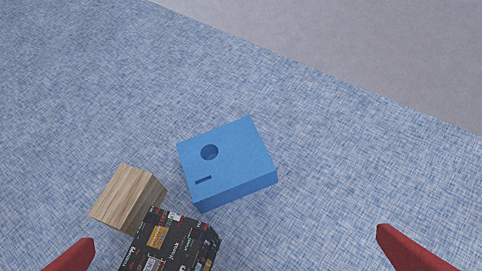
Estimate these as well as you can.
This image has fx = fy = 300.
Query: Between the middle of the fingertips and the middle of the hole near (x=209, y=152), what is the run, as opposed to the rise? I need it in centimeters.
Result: 18.5 centimetres
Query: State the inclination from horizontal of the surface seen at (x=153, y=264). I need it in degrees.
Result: 0°
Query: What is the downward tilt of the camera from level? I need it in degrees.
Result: 57°
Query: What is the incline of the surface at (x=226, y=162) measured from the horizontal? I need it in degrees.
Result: 0°
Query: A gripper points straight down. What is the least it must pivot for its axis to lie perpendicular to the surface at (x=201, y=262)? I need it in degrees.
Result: 90°
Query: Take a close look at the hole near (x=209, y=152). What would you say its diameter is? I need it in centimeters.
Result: 2.5 centimetres
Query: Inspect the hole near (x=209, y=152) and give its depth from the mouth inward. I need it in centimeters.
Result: 2.7 centimetres
